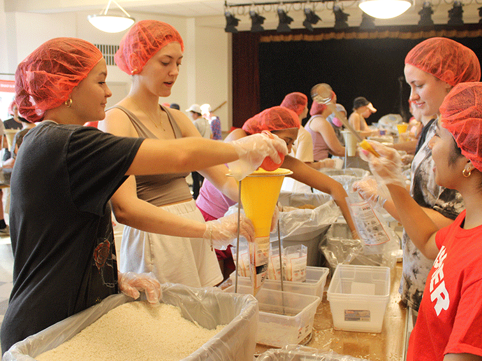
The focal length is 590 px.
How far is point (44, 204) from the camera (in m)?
1.477
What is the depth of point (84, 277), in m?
1.583
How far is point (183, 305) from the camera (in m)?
1.743
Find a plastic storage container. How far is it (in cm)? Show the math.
Pixel: (289, 286)
Edge pixels: (224, 290), (324, 282)
Size in the image = √((324 - 224)² + (290 - 282)²) = 100 px
Physical size ≈ 34.5 cm
Depth = focal length × physical size / size in the image = 590 × 34.5 / 100 = 203.6 cm
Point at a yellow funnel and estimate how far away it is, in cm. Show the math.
Pixel: (262, 197)
Edge pixels: (255, 235), (267, 170)
Size in the image = √((267 - 255)² + (235 - 170)²) = 66 px
Physical size ≈ 19.6 cm
Depth = focal length × physical size / size in the image = 590 × 19.6 / 66 = 175.2 cm
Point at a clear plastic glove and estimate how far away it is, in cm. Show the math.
Pixel: (255, 153)
Edge pixels: (229, 167), (282, 139)
Size in the image = √((282 - 229)² + (167 - 139)²) = 60 px
Physical size ≈ 16.5 cm
Depth = focal length × physical size / size in the image = 590 × 16.5 / 60 = 162.2 cm
